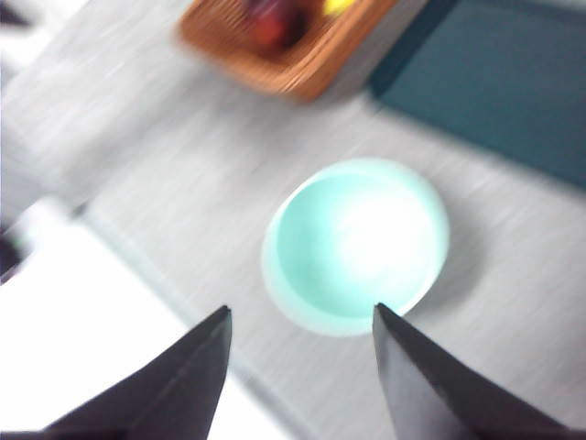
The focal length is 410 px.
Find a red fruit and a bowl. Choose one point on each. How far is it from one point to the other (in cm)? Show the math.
Red fruit: pixel (277, 22), depth ~ 40.9 cm
Bowl: pixel (357, 240), depth ~ 33.6 cm
Difference in the image plane ~ 22.2 cm
Depth difference = 40.9 - 33.6 = 7.3 cm
Distance = sqrt(difference in the image plane**2 + depth difference**2) = sqrt(22.2**2 + 7.3**2) = 23.4 cm
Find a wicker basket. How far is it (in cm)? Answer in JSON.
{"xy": [212, 25], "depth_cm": 45.8}
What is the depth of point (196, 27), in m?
0.448
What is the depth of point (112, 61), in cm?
57.0
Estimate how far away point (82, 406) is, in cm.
7.3
